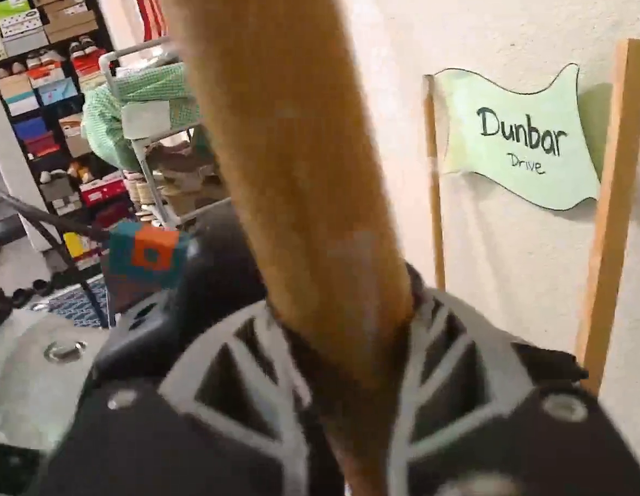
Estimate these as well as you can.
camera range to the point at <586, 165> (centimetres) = 47.5
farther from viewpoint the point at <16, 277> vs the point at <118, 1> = point at <16, 277>
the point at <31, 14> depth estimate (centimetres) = 300.9
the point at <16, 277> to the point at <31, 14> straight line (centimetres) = 204.8
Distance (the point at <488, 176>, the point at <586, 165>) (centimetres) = 14.9
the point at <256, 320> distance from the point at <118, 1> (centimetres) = 313.3
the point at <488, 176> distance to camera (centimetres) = 61.4
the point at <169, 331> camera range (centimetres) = 15.6
